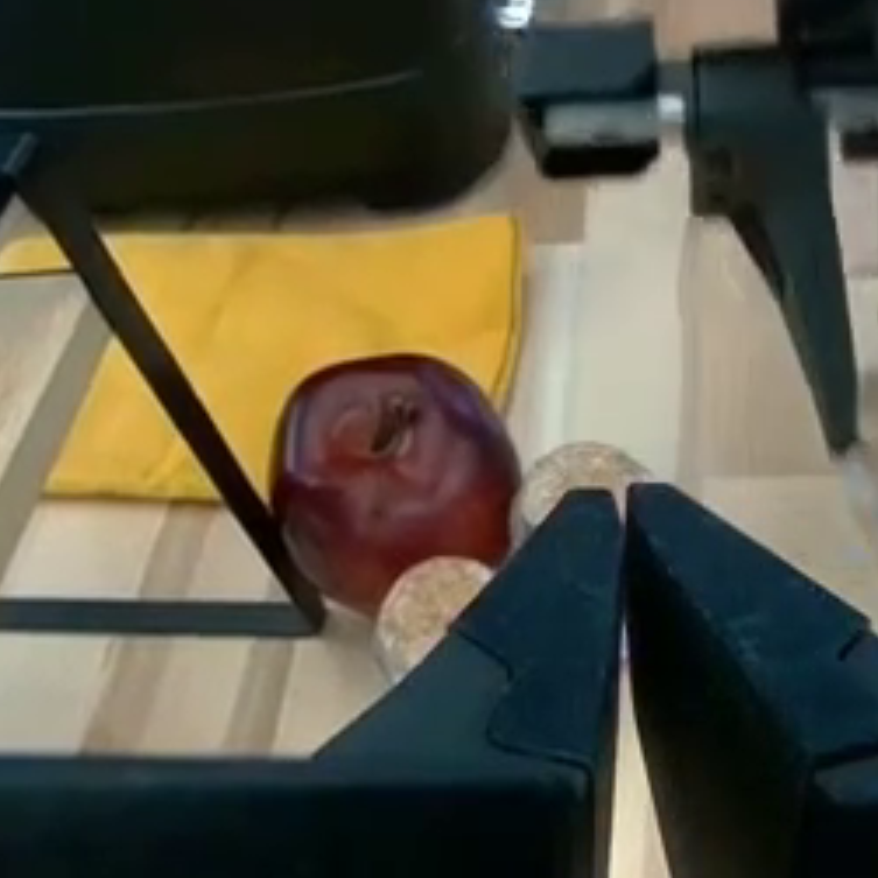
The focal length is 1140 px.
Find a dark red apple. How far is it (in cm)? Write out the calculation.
Location: (390, 459)
Edges: (277, 519), (506, 430)
Span in the image = sqrt((506 - 277)**2 + (519 - 430)**2) = 246 px
True span ~ 6.3 cm
Depth = focal length * true span / span in the image = 1140 * 6.3 / 246 = 29.2 cm
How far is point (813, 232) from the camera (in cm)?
25.0
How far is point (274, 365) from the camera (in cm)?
40.7
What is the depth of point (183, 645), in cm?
34.4
